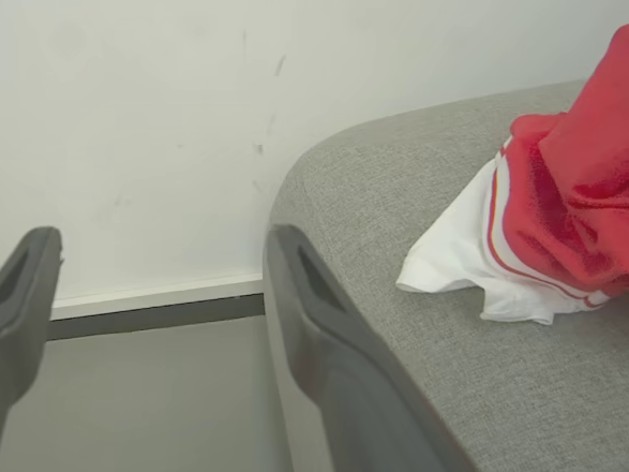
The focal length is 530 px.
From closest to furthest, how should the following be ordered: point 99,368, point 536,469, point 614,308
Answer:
point 536,469
point 614,308
point 99,368

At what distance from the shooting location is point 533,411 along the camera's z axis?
222 mm

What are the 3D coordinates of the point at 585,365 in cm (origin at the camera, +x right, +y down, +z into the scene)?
(10.4, 5.0, 23.1)

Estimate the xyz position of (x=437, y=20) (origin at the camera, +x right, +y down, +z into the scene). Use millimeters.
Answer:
(119, -215, 554)

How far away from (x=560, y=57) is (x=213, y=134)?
0.368m

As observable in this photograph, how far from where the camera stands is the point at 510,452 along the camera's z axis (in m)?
0.213

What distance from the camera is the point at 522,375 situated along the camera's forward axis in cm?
23.4

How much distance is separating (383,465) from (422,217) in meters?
0.265

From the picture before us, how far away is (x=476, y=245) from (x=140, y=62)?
395 millimetres

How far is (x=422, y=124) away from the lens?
16.35 inches

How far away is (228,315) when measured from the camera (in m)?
0.712

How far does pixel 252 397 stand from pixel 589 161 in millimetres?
498

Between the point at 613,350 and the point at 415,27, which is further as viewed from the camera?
the point at 415,27

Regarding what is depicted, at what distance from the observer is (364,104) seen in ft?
1.927

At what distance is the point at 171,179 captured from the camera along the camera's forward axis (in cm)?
59.3

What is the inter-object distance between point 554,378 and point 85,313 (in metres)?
0.591

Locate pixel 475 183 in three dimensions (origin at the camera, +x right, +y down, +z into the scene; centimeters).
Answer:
(8.9, -3.0, 32.6)

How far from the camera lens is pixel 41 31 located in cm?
47.4

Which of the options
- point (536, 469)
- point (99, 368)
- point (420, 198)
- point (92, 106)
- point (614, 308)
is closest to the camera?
point (536, 469)

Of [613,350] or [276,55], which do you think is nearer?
[613,350]

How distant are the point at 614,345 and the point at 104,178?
1.666 ft

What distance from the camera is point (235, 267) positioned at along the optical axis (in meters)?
0.677

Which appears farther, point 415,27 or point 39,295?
point 415,27
